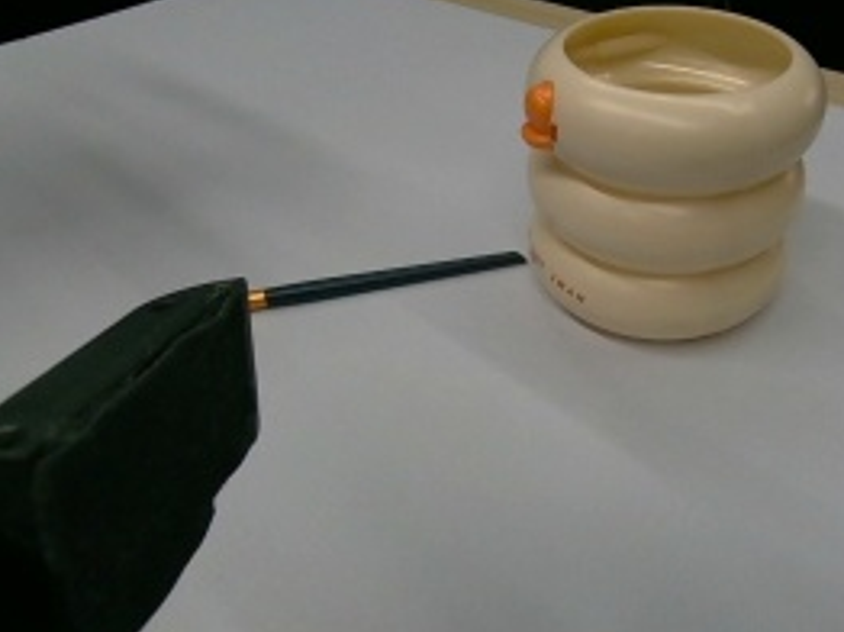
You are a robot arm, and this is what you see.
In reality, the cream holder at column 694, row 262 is 9.4 cm wide.
